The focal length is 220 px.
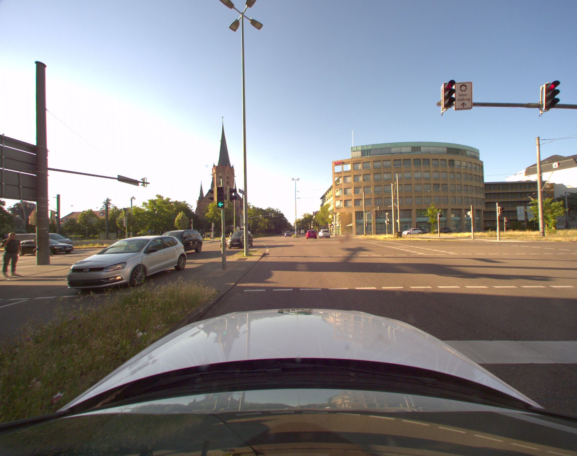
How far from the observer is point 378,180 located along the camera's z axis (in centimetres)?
6119

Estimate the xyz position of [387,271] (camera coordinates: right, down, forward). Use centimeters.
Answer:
(327, 151, 740)

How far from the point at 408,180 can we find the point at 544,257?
183 feet

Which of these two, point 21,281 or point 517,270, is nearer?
point 517,270

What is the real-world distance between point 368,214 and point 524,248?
49.2 meters

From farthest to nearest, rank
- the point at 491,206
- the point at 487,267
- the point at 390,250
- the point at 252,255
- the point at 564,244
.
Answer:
1. the point at 491,206
2. the point at 564,244
3. the point at 390,250
4. the point at 252,255
5. the point at 487,267

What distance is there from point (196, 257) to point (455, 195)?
2843 inches

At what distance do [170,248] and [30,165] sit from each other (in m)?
12.0

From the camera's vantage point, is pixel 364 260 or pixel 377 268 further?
pixel 364 260

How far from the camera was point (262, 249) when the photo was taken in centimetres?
1653

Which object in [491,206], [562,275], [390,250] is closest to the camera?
[562,275]

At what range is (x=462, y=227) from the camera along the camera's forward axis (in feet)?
207

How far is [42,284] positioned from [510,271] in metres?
15.6

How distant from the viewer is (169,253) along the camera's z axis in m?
7.97

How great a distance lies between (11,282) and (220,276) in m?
8.17

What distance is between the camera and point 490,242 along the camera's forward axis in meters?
18.8

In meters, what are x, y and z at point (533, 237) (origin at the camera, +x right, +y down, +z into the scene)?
(24.48, 1.06, 21.92)

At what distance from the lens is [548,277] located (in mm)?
6307

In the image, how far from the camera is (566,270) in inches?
283

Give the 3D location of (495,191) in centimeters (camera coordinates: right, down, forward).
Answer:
(6931, -1173, 7363)

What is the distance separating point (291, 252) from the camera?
1352cm

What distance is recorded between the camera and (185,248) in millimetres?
9280

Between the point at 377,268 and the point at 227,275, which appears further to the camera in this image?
the point at 377,268
